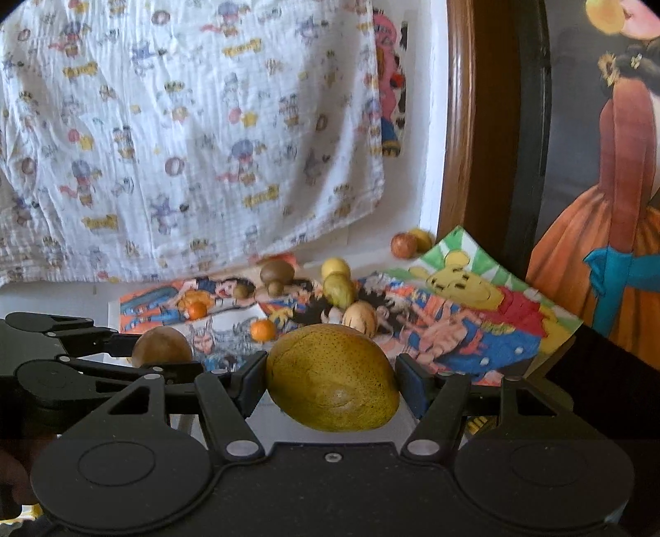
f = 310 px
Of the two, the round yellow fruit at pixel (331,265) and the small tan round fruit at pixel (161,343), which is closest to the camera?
the small tan round fruit

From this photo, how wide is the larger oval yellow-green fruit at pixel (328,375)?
approx. 52 mm

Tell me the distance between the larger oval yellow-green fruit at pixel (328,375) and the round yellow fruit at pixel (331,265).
approx. 457 mm

